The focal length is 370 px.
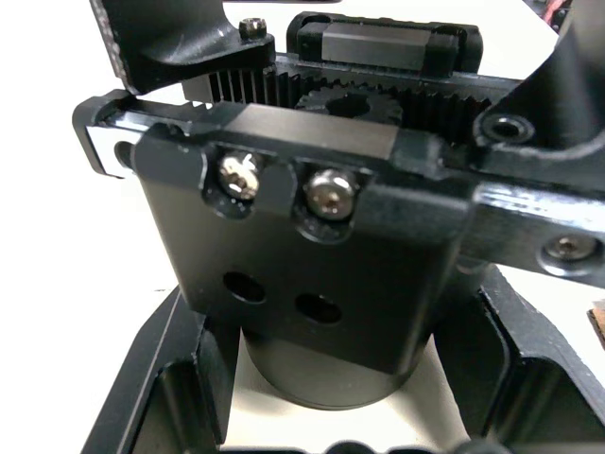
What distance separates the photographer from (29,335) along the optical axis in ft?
0.306

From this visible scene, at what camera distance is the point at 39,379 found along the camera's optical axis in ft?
0.279

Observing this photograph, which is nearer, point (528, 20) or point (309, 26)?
point (309, 26)

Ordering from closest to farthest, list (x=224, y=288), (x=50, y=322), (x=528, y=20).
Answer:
(x=224, y=288)
(x=50, y=322)
(x=528, y=20)

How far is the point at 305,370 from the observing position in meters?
0.070

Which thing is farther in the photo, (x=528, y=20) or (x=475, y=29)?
(x=528, y=20)

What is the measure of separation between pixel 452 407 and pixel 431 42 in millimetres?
74

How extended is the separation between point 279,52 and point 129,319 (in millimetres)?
74

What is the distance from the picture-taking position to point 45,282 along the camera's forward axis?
0.344ft

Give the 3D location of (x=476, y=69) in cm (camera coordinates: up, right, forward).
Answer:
(2.7, 3.2, 6.7)

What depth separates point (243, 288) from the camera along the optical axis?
2.17 inches

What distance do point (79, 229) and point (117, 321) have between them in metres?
0.041

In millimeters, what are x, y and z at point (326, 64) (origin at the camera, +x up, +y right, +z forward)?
(28, 4, 66)

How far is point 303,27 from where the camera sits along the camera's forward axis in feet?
0.217

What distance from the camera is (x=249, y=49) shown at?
0.067 m

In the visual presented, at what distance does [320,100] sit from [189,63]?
0.023m

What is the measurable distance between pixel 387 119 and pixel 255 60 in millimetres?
30

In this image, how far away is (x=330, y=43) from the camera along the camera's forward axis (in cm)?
6.4

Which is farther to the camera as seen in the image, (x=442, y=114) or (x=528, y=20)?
(x=528, y=20)

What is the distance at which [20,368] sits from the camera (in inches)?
3.43

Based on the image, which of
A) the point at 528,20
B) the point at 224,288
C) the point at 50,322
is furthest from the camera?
the point at 528,20

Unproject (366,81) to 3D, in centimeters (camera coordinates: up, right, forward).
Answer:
(2.4, 1.1, 6.3)

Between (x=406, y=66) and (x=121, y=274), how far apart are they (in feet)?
0.300
